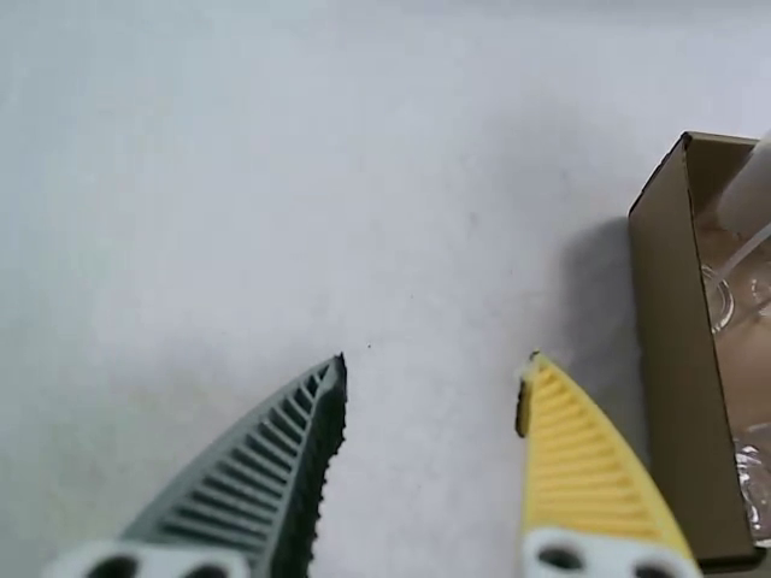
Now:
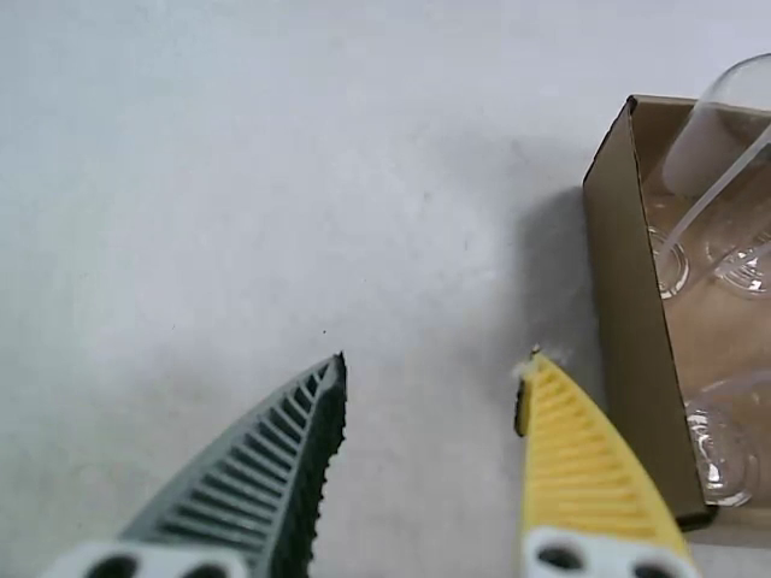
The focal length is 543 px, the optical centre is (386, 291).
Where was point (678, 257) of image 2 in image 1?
[723, 294]
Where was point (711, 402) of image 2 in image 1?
[754, 443]
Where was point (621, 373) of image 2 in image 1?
[664, 408]
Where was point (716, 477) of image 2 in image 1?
[755, 519]
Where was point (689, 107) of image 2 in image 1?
[749, 147]
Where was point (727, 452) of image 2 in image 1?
[767, 494]
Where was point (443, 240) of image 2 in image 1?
[488, 262]
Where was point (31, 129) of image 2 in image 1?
[95, 130]
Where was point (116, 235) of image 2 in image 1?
[171, 237]
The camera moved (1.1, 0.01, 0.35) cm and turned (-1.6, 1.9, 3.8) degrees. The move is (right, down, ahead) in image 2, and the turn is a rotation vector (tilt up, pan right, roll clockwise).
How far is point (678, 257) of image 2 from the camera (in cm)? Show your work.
In image 1: (723, 294)
Lens distortion: small
Corrected for the turn = (723, 294) rotated by (1.6, -1.9, -3.8) degrees = (698, 258)
Disparity in x = 698 − 678 = 20 px
Pixels from centre = 698 − 386 = 312 px
Depth = (focal length × move right − pixels from centre × move ahead) ÷ disparity = (543 × 1.1 − 312 × 0.35) ÷ 20 = (597.3 − 109.2) ÷ 20 = 488.1 ÷ 20 = 24.4 cm
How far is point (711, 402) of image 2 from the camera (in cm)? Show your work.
In image 1: (754, 443)
Lens distortion: small
Corrected for the turn = (754, 443) rotated by (1.6, -1.9, -3.8) degrees = (734, 400)
Disparity in x = 734 − 711 = 23 px
Pixels from centre = 734 − 386 = 348 px
Depth = (focal length × move right − pixels from centre × move ahead) ÷ disparity = (543 × 1.1 − 348 × 0.35) ÷ 23 = (597.3 − 121.8) ÷ 23 = 475.5 ÷ 23 = 20.7 cm
